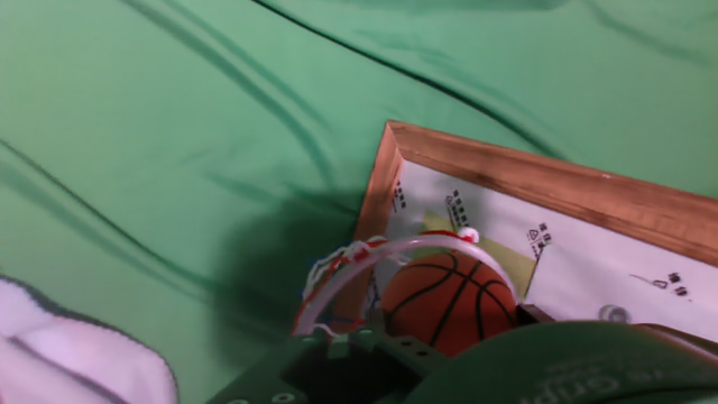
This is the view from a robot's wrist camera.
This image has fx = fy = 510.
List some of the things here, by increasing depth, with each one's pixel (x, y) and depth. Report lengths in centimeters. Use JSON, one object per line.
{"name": "wooden frame", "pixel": [684, 223], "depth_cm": 24.4}
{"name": "white cloth", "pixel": [46, 357], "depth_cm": 41.6}

